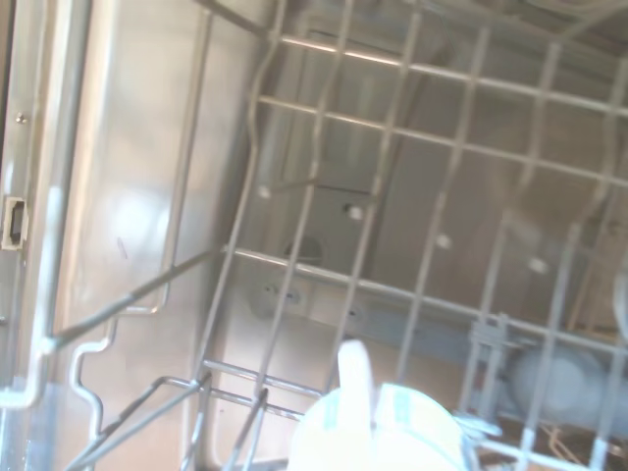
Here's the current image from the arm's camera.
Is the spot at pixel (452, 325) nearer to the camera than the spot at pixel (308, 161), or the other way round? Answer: the spot at pixel (452, 325)
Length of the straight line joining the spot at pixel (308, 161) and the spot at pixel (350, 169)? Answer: about 30 millimetres
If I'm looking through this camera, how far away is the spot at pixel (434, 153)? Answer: about 408 millimetres
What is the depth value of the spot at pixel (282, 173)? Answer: about 413 millimetres
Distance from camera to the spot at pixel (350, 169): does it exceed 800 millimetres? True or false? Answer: false
